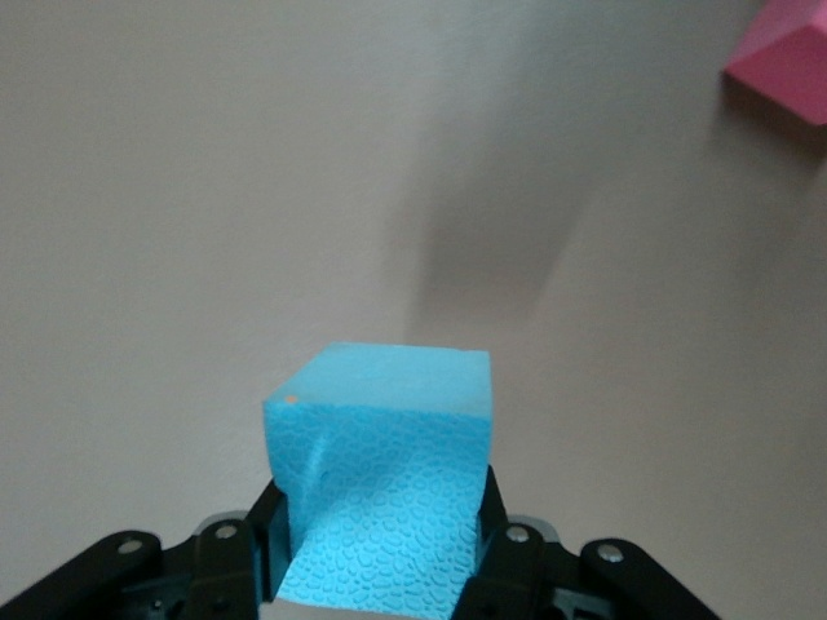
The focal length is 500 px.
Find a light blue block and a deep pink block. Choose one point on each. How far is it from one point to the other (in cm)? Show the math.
Light blue block: pixel (377, 432), depth ≈ 12.6 cm
Deep pink block: pixel (779, 58), depth ≈ 22.4 cm
Offset in the image plane ≈ 22.6 cm
Depth offset = 22.4 - 12.6 = 9.8 cm
Straight-line distance = √(offset in the image plane² + depth offset²) = √(22.6² + 9.8²) = 24.6 cm
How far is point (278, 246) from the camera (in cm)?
27.7
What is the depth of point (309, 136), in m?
0.27
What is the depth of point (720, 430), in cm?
29.3
